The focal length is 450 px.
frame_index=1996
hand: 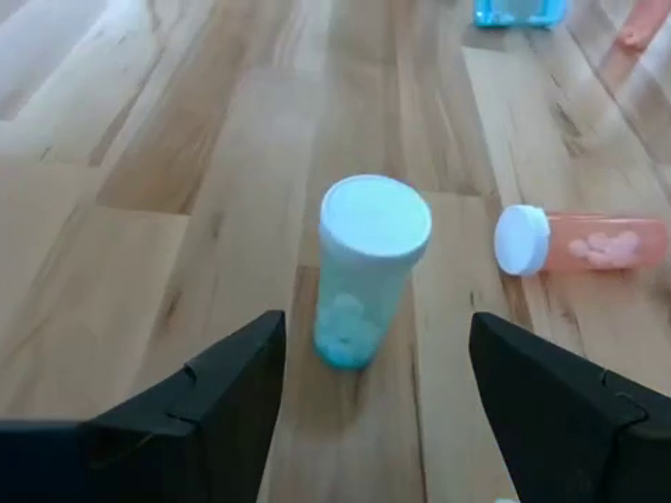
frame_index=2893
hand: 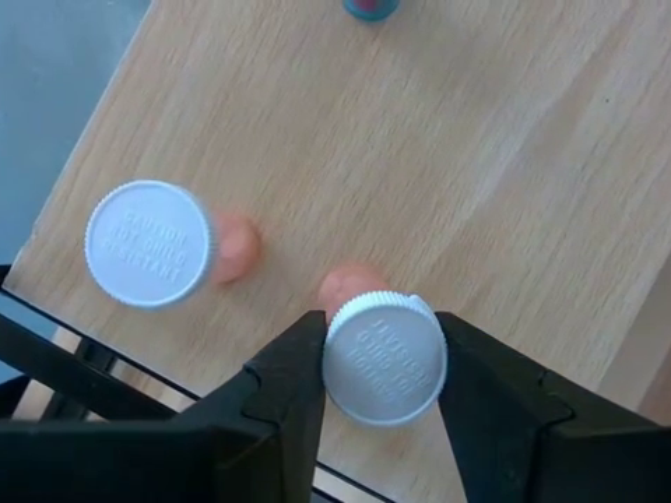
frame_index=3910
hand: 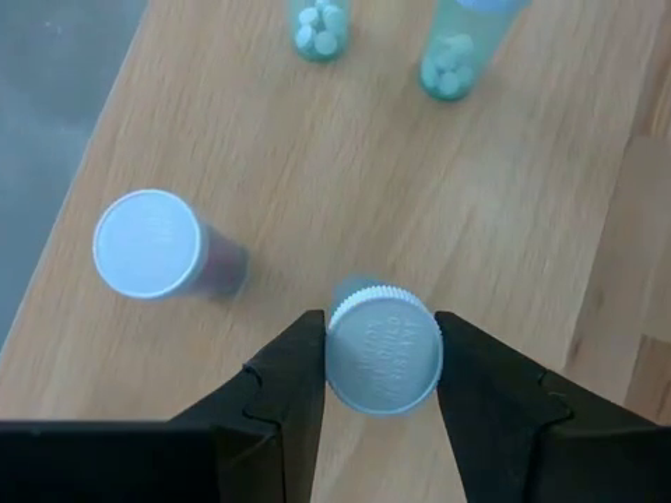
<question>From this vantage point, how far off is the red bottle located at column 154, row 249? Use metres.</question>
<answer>I'd say 0.108 m.</answer>
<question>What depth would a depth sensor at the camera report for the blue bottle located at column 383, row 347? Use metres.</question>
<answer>Depth: 0.092 m.</answer>
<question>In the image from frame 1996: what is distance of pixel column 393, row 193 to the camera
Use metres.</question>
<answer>I'd say 0.109 m.</answer>
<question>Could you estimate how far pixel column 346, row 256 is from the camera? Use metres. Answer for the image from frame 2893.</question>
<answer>Estimated at 0.151 m.</answer>
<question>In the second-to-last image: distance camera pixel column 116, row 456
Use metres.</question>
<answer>The depth is 0.034 m.</answer>
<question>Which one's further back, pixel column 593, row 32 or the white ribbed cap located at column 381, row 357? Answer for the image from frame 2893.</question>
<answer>Pixel column 593, row 32, it's more distant.</answer>
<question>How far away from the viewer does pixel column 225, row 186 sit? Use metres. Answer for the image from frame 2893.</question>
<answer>0.153 m, roughly.</answer>
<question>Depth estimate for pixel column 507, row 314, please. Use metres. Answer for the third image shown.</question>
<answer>The depth is 0.162 m.</answer>
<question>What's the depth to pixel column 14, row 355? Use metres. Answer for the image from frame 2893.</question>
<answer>0.125 m, roughly.</answer>
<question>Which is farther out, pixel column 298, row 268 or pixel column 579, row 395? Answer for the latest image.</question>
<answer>Pixel column 298, row 268 is further.</answer>
